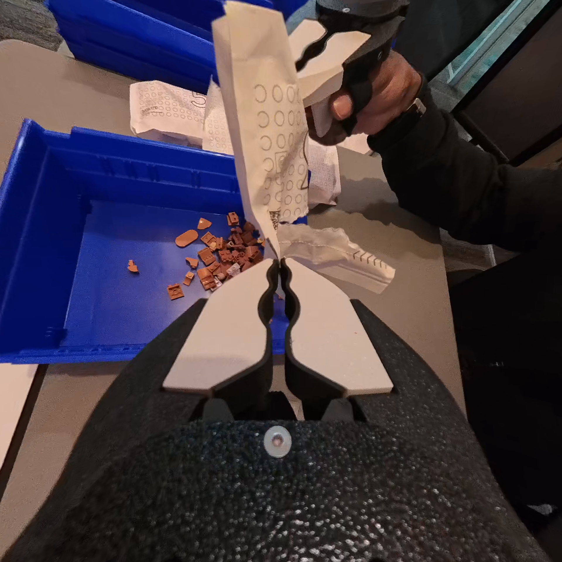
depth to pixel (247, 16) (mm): 92
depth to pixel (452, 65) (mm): 2353
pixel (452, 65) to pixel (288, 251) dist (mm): 3486
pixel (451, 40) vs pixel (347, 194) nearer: pixel (347, 194)
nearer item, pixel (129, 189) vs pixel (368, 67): pixel (368, 67)
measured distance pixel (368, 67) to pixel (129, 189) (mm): 284
